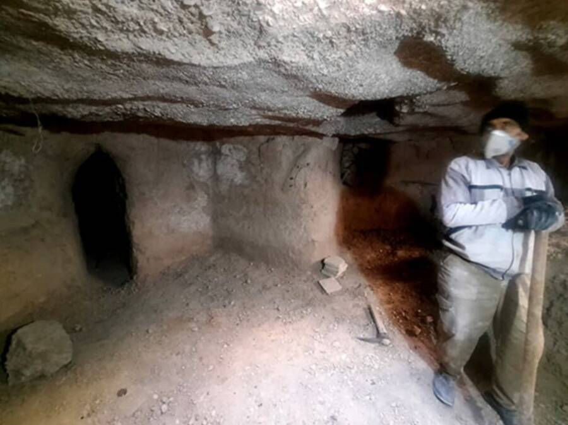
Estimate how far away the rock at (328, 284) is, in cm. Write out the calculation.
Edge pixels: (324, 278), (335, 292)
Real span: about 15.9 cm
Span in the image = sqrt((335 - 324)^2 + (292 - 278)^2) = 18 px
Focal length: about 330 px
Distance = focal length * real span / span in the image = 330 * 15.9 / 18 = 291.5 cm
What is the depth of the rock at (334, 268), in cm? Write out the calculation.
Edge pixels: (321, 266), (347, 266)
Real span: about 24.4 cm
Span in the image = 347 - 321 = 26 px
Distance = focal length * real span / span in the image = 330 * 24.4 / 26 = 309.7 cm
